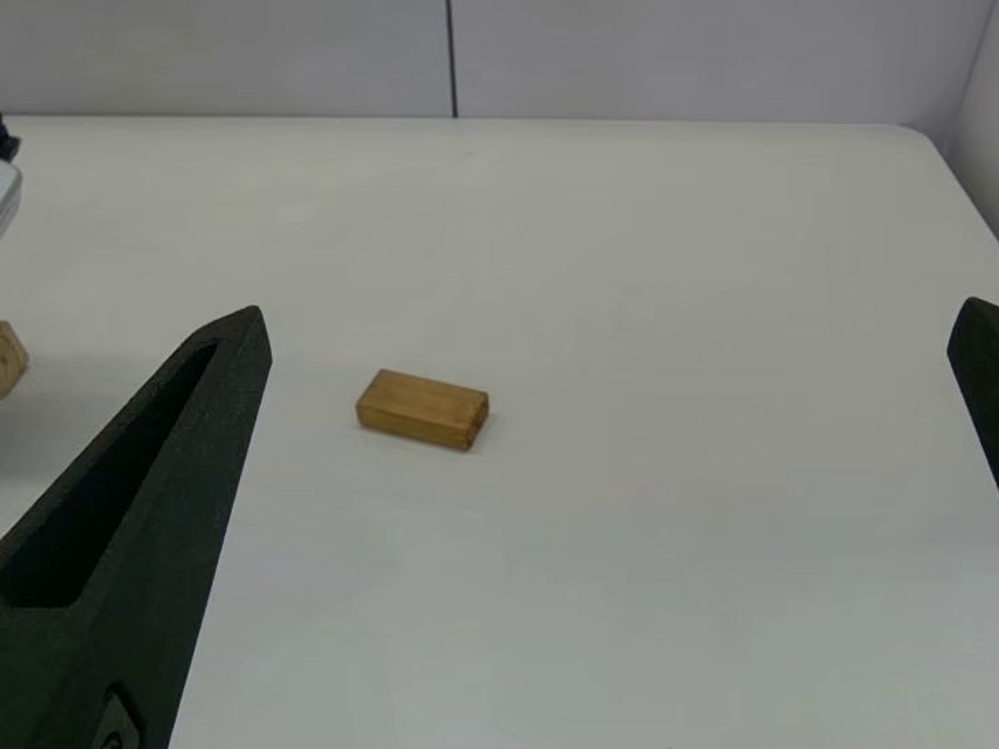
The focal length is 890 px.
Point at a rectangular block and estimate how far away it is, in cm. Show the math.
Position in the image: (421, 409)
Opposite edges: (363, 395), (483, 423)
Apparent size = √((483 - 363)² + (423 - 395)²) = 123 px
Actual size ≈ 5.8 cm
Depth = focal length · actual size / apparent size = 890 · 5.8 / 123 = 42.0 cm
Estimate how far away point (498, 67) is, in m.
0.652
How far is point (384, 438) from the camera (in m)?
0.408
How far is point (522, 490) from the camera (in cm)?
38.2
